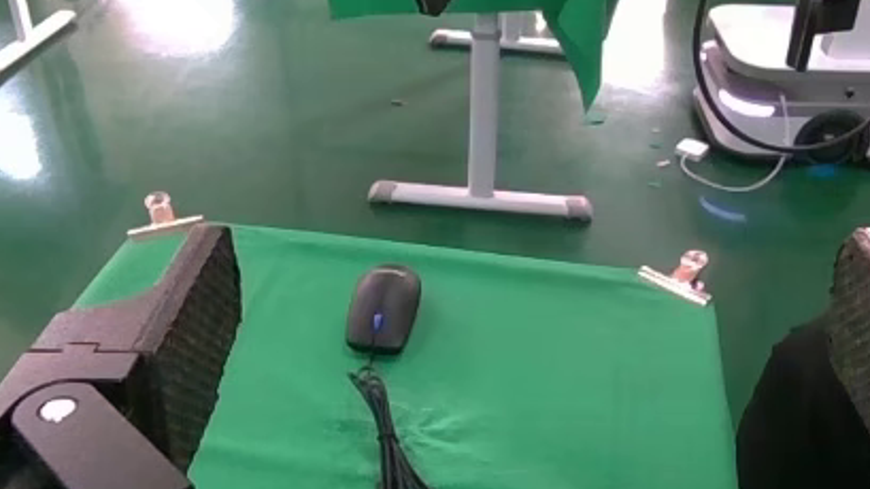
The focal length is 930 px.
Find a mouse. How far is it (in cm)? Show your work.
Pixel: (386, 298)
Edge pixels: (373, 353), (393, 263)
Size in pixels = sqrt((393 - 373)^2 + (353 - 263)^2) = 92 px
Actual size ≈ 8.2 cm
Distance from the camera = focal length * actual size / size in pixels = 930 * 8.2 / 92 = 82.9 cm
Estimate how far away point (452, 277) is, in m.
0.88
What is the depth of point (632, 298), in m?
0.86
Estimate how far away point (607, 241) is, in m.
2.14
